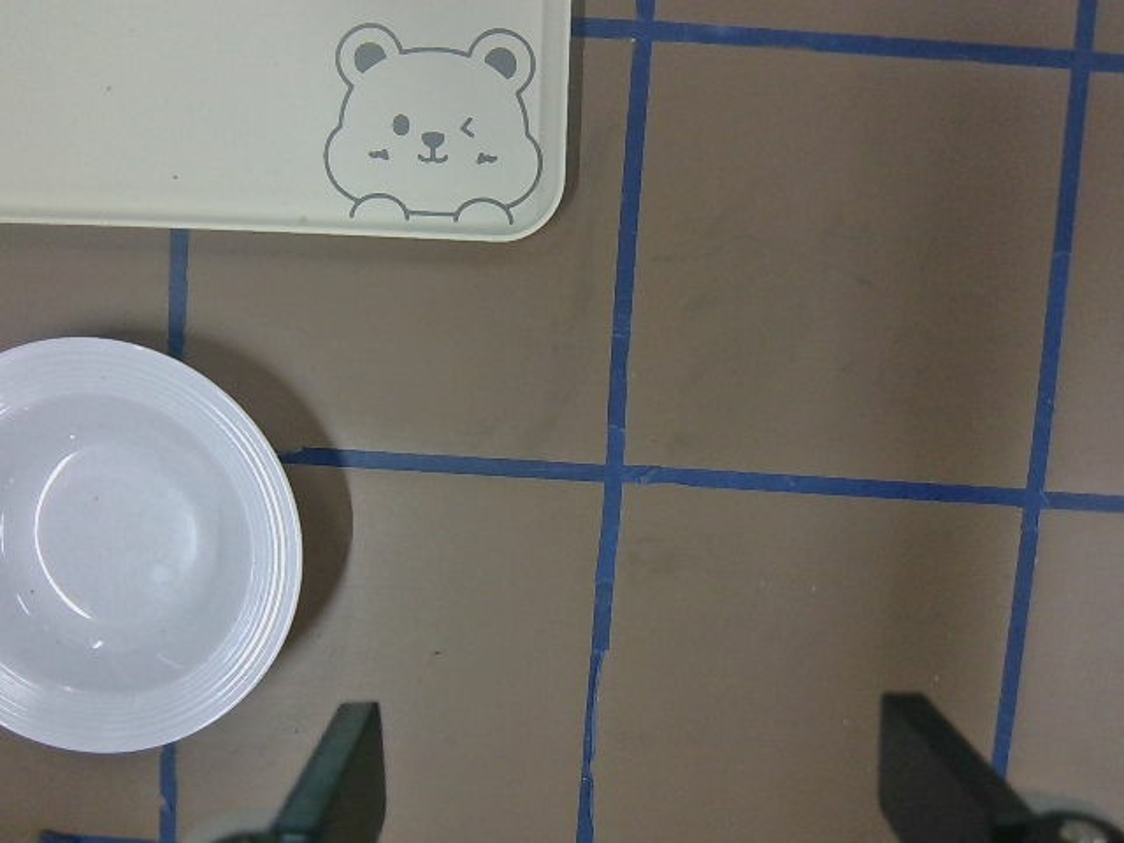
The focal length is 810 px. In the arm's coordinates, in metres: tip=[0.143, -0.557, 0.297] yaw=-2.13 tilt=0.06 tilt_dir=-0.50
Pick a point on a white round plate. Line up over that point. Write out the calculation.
White round plate: pixel (150, 527)
Where the gripper would land: (591, 505)
Offset right in the image ≈ -0.246 m
Offset up in the image ≈ -0.009 m
Image right, in the arm's axes = (cos(yaw), sin(yaw)) = (cos(-2.13), sin(-2.13)) = (-0.531, -0.848)
Image up, in the arm's axes = (-sin(yaw), cos(yaw)) = (0.848, -0.531)
Move = offset right × image right + offset up × image up = -0.246 × (-0.531, -0.848) + (-0.009) × (0.848, -0.531) = (0.123, 0.213) m
Target = tip + move = (0.143, -0.557) + (0.123, 0.213) = (0.266, -0.344) m
Distance to move = √(0.123² + 0.213²) = 0.246 m
Lined up to begin with (within 0.02 m)? 0.246 ≥ 0.02, so no
